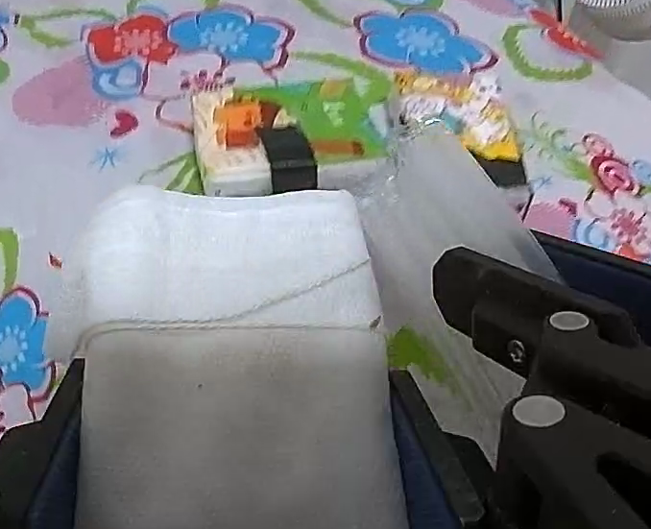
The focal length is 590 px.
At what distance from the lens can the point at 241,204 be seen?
127mm

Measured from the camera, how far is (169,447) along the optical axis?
95mm

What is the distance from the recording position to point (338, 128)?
0.23 m

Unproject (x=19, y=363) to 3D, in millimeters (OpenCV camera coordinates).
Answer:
(-101, 35, 178)

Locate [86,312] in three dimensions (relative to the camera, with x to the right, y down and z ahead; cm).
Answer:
(-4.5, 1.0, 10.5)

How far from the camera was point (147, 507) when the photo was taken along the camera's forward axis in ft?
0.29

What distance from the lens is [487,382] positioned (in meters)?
0.14

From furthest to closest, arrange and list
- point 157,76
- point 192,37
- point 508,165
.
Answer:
point 192,37 → point 157,76 → point 508,165

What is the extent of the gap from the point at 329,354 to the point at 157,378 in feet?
0.11

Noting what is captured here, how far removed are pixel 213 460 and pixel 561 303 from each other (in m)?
0.07

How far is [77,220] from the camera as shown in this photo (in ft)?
0.72

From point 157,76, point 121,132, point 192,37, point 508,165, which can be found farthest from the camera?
point 192,37

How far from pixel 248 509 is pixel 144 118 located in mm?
214

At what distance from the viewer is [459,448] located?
92mm

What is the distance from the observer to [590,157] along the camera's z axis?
0.27m

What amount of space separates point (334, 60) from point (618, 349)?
0.825 ft

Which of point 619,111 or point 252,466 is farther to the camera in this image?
point 619,111

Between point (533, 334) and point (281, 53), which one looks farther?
point (281, 53)

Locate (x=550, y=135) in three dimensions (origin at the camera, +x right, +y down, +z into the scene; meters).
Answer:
(0.115, -0.062, 0.279)

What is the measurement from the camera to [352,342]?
4.47 inches

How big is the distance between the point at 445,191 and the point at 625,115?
0.22m

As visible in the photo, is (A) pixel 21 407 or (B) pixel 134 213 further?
(A) pixel 21 407

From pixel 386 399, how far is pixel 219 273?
0.04m
